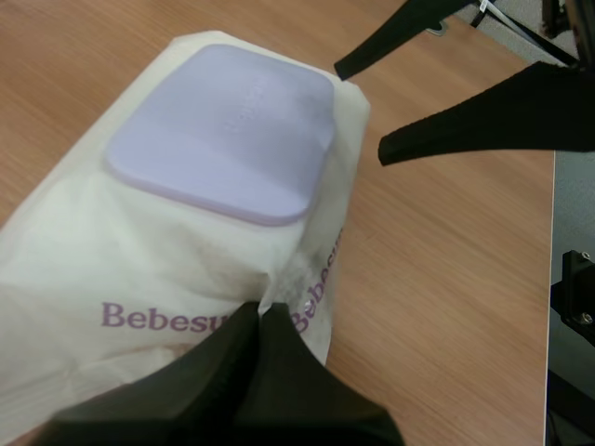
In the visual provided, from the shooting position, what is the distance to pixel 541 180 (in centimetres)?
36.7

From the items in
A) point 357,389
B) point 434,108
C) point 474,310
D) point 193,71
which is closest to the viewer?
point 193,71

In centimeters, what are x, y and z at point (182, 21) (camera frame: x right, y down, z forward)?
(-10.4, -17.2, 30.7)

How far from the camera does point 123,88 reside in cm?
23.9

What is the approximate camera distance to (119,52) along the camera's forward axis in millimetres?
257

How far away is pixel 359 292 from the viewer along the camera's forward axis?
0.703ft

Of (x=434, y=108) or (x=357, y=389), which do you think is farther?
(x=434, y=108)

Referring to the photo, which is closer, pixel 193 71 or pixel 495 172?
pixel 193 71

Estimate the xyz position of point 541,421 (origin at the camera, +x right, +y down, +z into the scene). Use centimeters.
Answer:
(13.7, 11.5, 20.6)

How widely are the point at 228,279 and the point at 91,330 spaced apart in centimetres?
4.5

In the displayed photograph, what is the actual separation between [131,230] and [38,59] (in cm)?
19.6

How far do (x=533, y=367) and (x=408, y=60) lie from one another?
341 millimetres

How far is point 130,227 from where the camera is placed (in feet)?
0.364

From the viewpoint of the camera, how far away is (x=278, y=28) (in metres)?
0.358

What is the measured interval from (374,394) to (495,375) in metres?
0.085

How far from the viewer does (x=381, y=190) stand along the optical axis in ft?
0.894

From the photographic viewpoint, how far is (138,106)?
13.2 centimetres

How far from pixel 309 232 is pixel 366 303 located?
3.67 inches

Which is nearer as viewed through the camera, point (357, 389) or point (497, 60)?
point (357, 389)

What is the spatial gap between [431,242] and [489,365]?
86 mm

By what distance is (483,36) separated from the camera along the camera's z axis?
1.859 feet

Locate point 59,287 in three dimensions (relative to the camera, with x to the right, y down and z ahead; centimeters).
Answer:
(-7.3, 1.9, 10.6)

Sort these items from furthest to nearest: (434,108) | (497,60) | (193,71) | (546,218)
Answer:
(497,60)
(434,108)
(546,218)
(193,71)
